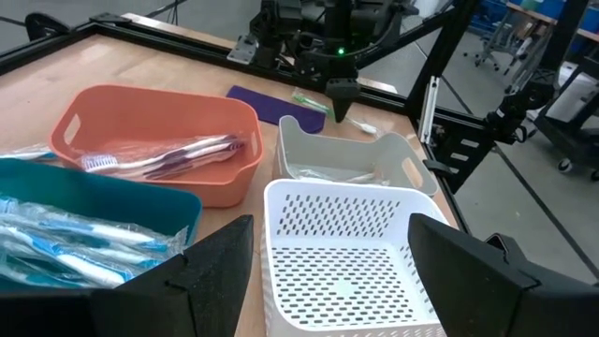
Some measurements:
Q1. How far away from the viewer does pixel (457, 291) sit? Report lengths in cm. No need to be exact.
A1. 8 cm.

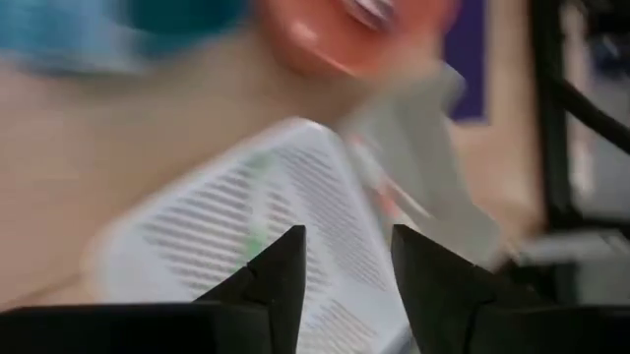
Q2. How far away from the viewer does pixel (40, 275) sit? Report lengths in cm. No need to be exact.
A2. 20 cm.

